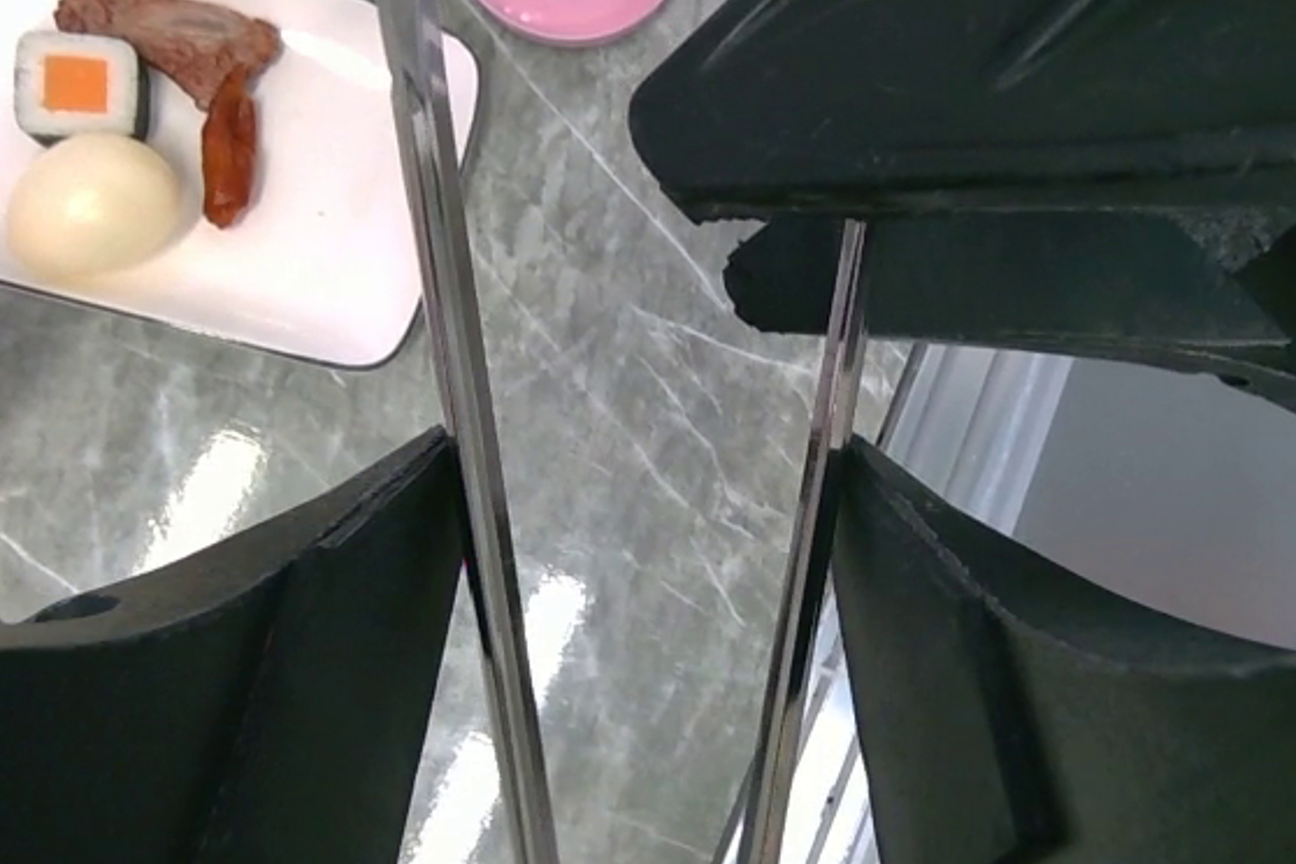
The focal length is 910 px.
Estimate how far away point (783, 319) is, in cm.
14.3
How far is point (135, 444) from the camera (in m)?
0.368
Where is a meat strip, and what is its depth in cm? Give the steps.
Pixel: (231, 152)
Edges: (229, 73), (229, 226)
Size in the image = 226 - 73 = 153 px
True size ≈ 6.3 cm
Distance = focal length · true size / size in the image = 910 · 6.3 / 153 = 37.5 cm
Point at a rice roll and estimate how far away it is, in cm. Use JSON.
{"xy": [75, 87], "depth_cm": 34.4}
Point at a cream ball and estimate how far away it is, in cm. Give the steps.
Pixel: (96, 200)
Edges: (70, 138), (112, 273)
Size in the image = √((112 - 70)² + (273 - 138)²) = 141 px
True size ≈ 5.1 cm
Distance = focal length · true size / size in the image = 910 · 5.1 / 141 = 32.9 cm
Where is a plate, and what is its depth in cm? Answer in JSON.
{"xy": [342, 275], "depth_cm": 38.5}
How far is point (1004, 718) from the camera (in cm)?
6.7
